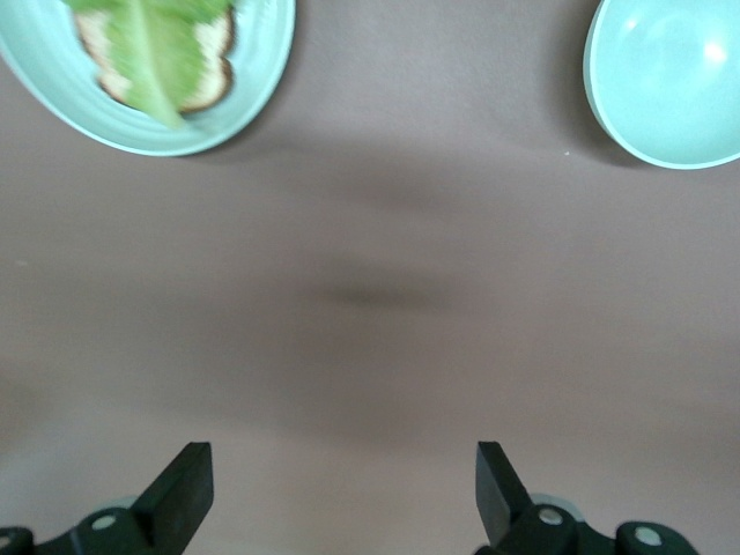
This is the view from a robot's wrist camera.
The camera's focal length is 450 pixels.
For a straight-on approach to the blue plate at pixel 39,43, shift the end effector 215 mm to the left and 211 mm up.
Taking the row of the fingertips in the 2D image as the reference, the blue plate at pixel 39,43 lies above it.
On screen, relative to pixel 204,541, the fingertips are higher.
